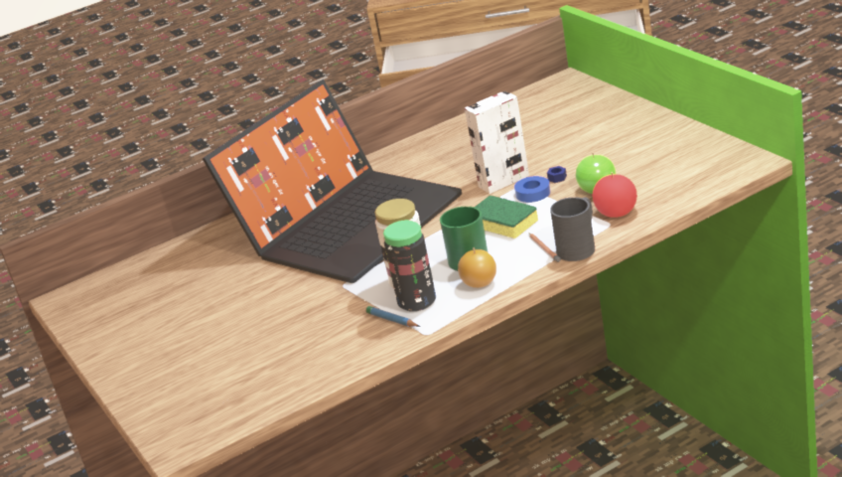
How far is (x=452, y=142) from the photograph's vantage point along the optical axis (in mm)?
2733

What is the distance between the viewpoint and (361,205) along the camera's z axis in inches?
100.06

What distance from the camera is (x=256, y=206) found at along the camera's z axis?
2.461 meters

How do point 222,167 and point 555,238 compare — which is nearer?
point 555,238

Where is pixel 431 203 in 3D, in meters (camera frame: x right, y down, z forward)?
(0.019, -0.065, 2.502)

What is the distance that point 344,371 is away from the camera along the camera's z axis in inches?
83.25

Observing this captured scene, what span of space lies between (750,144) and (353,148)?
0.747 meters

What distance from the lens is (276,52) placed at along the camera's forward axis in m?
5.507

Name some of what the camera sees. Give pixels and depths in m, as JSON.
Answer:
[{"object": "box", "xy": [496, 141], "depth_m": 2.485}, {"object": "jar", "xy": [409, 265], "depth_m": 2.170}]

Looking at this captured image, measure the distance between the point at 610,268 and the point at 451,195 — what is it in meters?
0.755

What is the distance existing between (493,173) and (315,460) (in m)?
0.848

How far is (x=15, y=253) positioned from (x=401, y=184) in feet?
2.357

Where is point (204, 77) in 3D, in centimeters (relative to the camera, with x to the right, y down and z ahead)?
(-86.3, -64.2, 541.5)

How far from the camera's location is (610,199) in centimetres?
232.6

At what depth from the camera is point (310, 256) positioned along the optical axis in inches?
94.95

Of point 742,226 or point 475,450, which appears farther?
point 475,450

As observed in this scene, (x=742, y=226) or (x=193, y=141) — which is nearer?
(x=742, y=226)

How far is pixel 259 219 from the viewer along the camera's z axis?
2460mm
